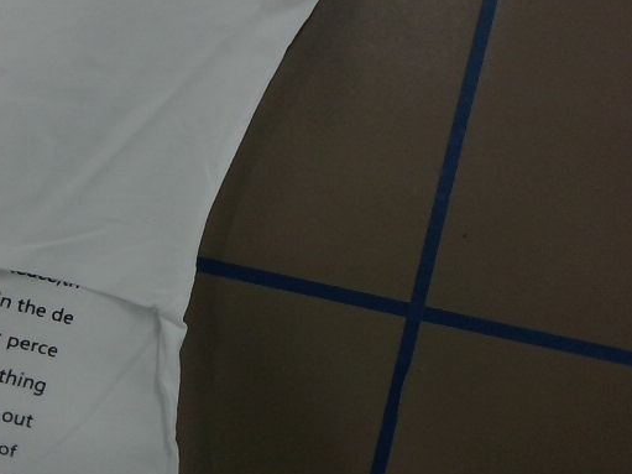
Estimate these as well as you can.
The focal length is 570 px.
<question>Let me know the depth of point 141,55.</question>
<answer>Roughly 363 millimetres from the viewpoint.</answer>
<question>camera to point 463,296 distance pls</question>
<answer>Around 385 millimetres.</answer>
<question>How far back from the lens is point 487,53?</question>
<answer>Maybe 382 millimetres.</answer>
<question>please estimate depth for point 596,163</question>
<answer>390 millimetres, roughly.</answer>
<question>Please tell me the depth of point 203,100 as seen from the camera.</question>
<answer>Its depth is about 366 millimetres.</answer>
<question>Please tell me the depth of point 416,234 as seen from the camera.</question>
<answer>Approximately 381 millimetres.</answer>
